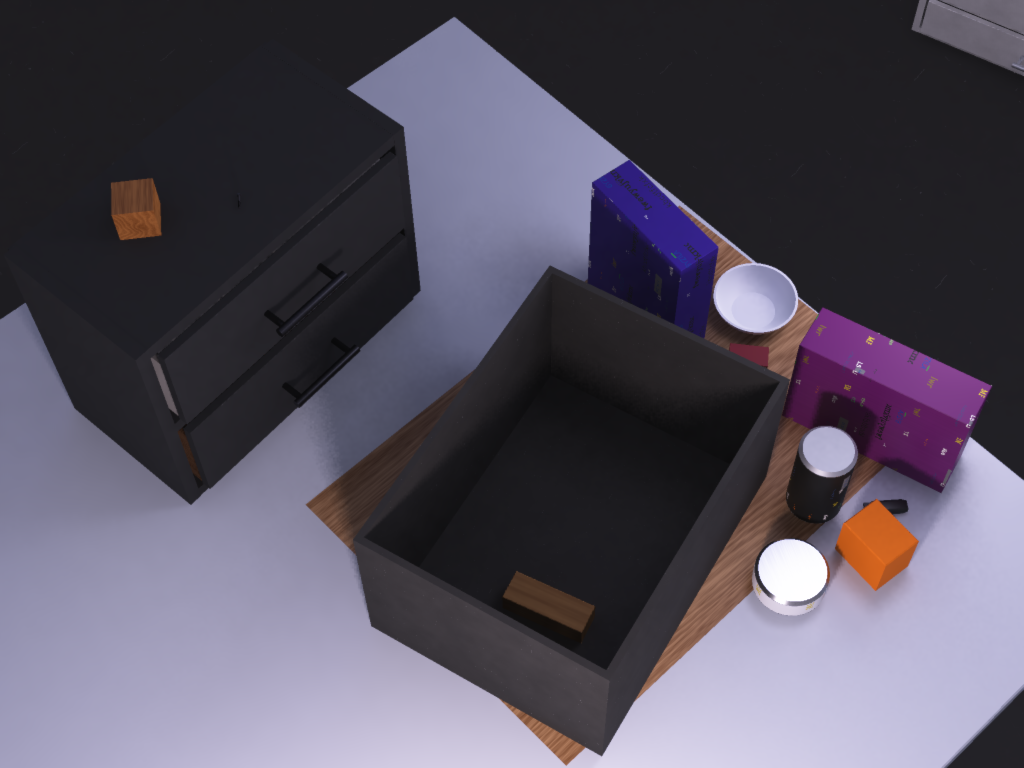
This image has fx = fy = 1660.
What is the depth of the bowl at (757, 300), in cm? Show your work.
Actual size ≈ 9.8 cm
Endpoints: (728, 270), (782, 325)
Size in pixels = √((782 − 728)² + (325 − 270)²) = 77 px
Depth = focal length × actual size / size in pixels = 1660 × 9.8 / 77 = 211.3 cm
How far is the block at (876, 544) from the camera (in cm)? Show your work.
Actual size ≈ 8.3 cm
Endpoints: (850, 518), (901, 570)
Size in pixels = √((901 − 850)² + (570 − 518)²) = 73 px
Depth = focal length × actual size / size in pixels = 1660 × 8.3 / 73 = 188.7 cm
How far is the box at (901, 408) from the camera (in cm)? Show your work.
Actual size ≈ 21.1 cm
Endpoints: (795, 360), (967, 439)
Size in pixels = √((967 − 795)² + (439 − 360)²) = 189 px
Depth = focal length × actual size / size in pixels = 1660 × 21.1 / 189 = 185.3 cm
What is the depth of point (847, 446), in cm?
186.0
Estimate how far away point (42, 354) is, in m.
2.08
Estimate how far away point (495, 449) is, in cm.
198.4
